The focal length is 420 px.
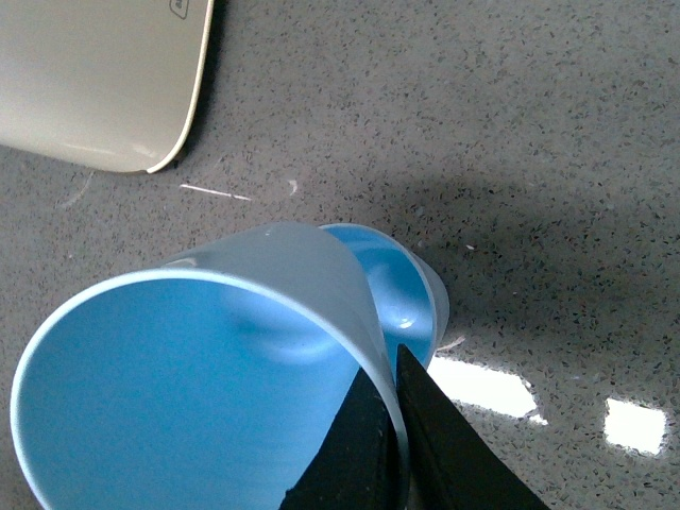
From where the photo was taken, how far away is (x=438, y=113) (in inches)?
9.35

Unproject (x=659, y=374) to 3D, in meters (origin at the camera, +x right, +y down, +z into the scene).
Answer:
(0.144, 0.052, 0.190)

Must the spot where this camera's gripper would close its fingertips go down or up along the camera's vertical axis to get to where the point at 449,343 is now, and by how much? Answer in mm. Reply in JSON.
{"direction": "down", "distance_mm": 23}

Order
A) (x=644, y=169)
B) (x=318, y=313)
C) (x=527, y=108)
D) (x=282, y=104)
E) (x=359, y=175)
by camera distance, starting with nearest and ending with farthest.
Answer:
(x=318, y=313) → (x=644, y=169) → (x=527, y=108) → (x=359, y=175) → (x=282, y=104)

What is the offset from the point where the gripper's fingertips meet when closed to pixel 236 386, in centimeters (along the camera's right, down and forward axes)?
(-4.4, 2.1, 4.5)

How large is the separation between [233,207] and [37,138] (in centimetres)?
11.7

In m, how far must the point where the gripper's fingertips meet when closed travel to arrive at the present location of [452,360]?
0.142

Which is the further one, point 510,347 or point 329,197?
point 329,197

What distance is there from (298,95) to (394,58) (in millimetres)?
67

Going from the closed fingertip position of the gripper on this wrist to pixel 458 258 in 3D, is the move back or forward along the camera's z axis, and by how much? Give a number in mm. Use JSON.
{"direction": "forward", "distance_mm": 129}

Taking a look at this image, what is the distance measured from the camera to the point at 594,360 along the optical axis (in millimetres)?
201

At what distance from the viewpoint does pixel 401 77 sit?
248 millimetres

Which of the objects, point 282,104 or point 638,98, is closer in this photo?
point 638,98

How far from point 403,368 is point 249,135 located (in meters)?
0.245

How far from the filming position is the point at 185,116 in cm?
29.0

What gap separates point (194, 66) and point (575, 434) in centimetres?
31.5

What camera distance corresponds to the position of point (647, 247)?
0.193 m

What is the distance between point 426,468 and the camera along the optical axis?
0.228 ft

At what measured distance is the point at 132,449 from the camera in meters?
0.103

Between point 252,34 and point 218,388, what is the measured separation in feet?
0.838

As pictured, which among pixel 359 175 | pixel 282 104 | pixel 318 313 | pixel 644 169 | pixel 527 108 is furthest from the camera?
pixel 282 104

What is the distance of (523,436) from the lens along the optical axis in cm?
21.2

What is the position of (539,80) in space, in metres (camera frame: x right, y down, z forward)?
(0.102, -0.093, 0.216)

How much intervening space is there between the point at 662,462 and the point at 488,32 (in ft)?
0.747

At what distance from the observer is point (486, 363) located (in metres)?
0.221

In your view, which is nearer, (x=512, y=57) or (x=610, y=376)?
(x=610, y=376)

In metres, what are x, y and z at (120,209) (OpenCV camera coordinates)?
(-0.180, -0.041, 0.344)
